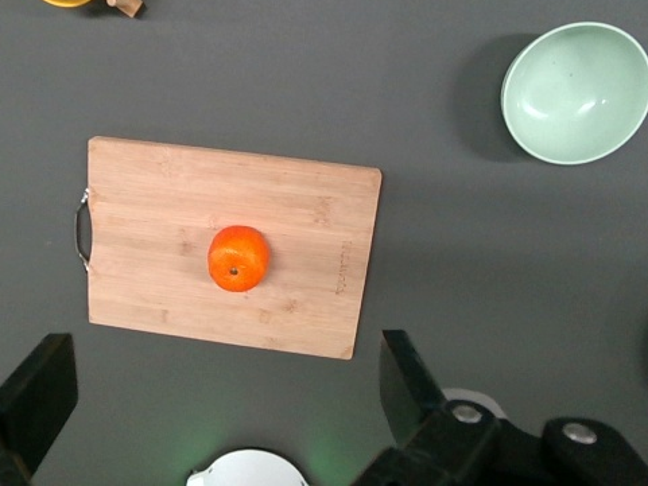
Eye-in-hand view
distance from fingertips to the orange: 15 inches
